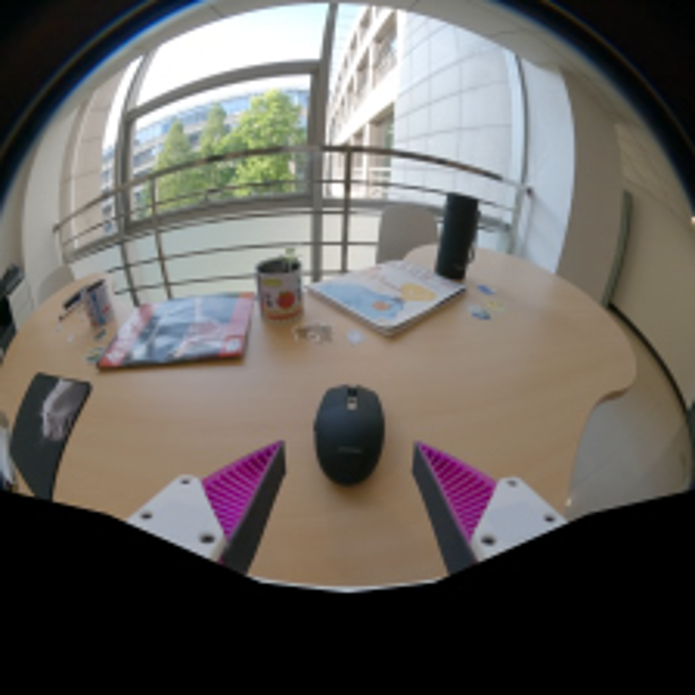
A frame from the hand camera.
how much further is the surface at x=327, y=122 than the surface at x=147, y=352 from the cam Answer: 0.884 metres.
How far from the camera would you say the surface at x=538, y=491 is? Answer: 0.194 metres.
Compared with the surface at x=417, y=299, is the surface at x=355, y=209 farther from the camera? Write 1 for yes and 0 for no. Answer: 1
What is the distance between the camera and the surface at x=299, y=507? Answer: 0.196 metres.
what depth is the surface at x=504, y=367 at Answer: 0.355 metres.
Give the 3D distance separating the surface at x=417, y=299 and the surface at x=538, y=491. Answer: 0.382 metres.
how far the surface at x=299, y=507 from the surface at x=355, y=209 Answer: 1.694 metres.
